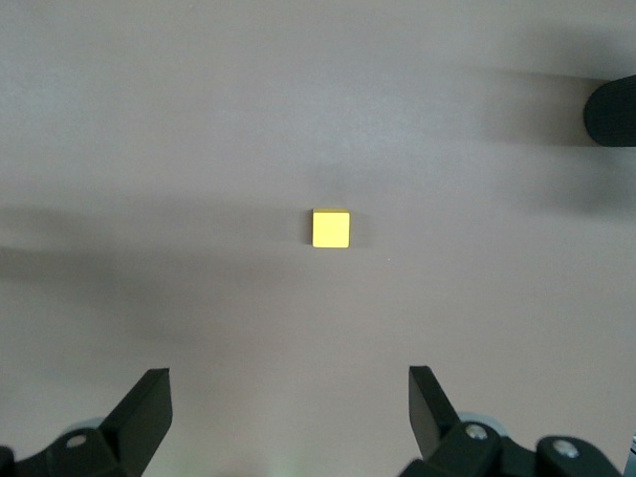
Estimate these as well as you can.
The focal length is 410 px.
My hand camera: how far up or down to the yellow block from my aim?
1.0cm up.

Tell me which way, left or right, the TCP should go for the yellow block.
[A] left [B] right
B

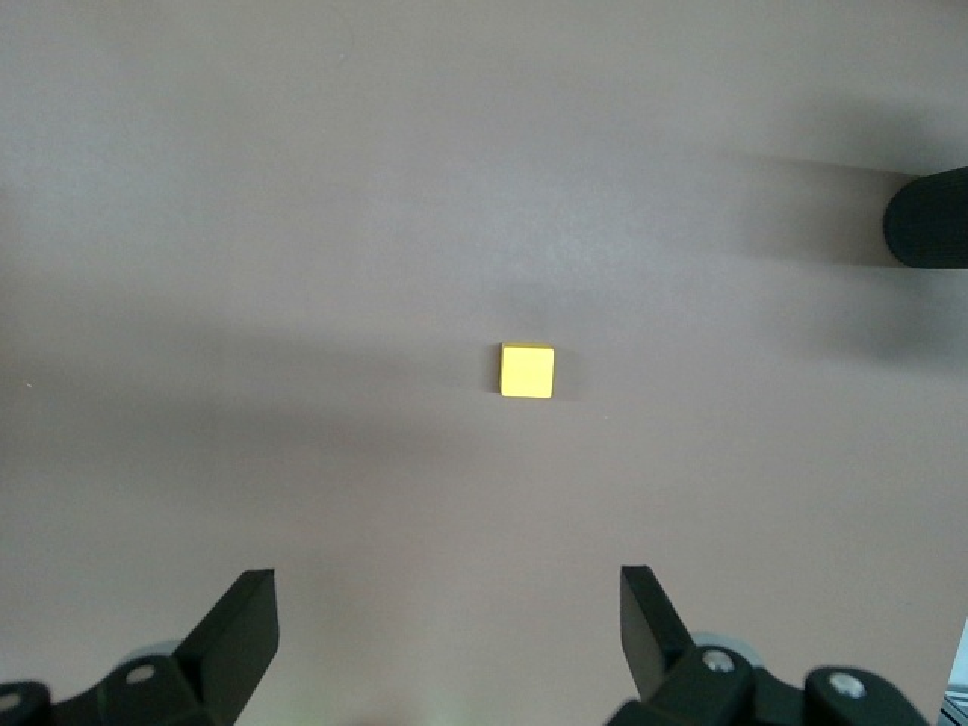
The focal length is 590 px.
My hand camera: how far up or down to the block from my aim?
0.3cm up.

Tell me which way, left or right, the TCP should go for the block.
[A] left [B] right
B

